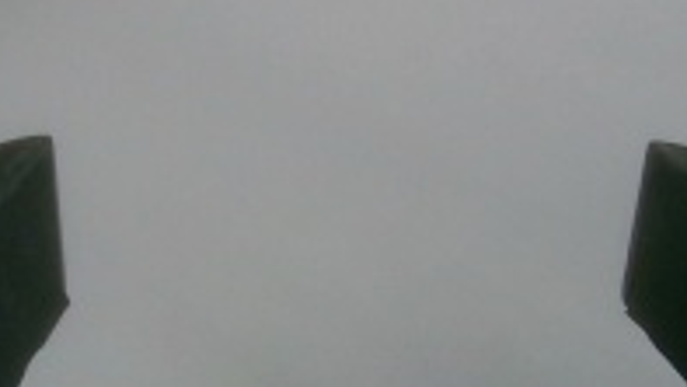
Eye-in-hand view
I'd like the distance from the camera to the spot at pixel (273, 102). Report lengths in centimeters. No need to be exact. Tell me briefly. The spot at pixel (273, 102) appears at a camera distance of 30 centimeters.
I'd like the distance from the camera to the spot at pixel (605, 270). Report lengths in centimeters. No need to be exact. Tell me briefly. The spot at pixel (605, 270) appears at a camera distance of 24 centimeters.
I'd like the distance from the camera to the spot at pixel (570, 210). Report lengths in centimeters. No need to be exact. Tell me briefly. The spot at pixel (570, 210) appears at a camera distance of 26 centimeters.
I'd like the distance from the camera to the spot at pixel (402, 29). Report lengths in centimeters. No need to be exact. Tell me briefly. The spot at pixel (402, 29) appears at a camera distance of 34 centimeters.
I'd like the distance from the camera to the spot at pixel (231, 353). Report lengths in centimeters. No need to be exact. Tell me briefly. The spot at pixel (231, 353) appears at a camera distance of 21 centimeters.
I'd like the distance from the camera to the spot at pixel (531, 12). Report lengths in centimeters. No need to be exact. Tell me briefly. The spot at pixel (531, 12) appears at a camera distance of 36 centimeters.
